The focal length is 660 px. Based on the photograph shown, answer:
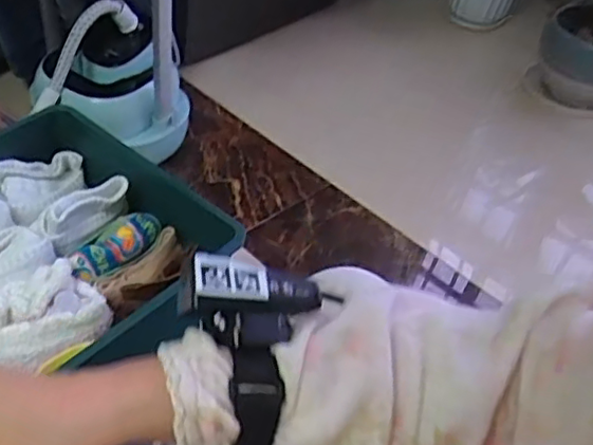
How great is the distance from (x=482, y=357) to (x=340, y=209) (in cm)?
104.2

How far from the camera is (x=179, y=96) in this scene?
4.553ft

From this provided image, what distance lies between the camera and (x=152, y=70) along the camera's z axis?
129.1cm

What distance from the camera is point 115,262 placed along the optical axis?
511 mm

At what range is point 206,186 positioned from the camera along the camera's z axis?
1.392m

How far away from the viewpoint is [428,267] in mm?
1333

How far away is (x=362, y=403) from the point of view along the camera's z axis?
1.062 feet

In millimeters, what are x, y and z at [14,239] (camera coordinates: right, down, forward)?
(-231, 14, 506)

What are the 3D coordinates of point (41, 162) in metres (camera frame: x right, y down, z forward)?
(-0.235, -0.056, 0.578)

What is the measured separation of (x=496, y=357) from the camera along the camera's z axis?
0.340m

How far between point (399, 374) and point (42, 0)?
1298 mm

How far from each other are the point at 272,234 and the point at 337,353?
3.174ft

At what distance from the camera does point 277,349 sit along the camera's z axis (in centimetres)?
32.8

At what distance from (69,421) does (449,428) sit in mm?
180

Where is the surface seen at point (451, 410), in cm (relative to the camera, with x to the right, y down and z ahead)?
(7.1, 9.0, 32.8)

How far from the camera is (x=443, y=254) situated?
9.246 feet

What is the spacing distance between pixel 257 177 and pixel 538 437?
1.167 meters

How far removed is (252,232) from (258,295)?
97.0 centimetres
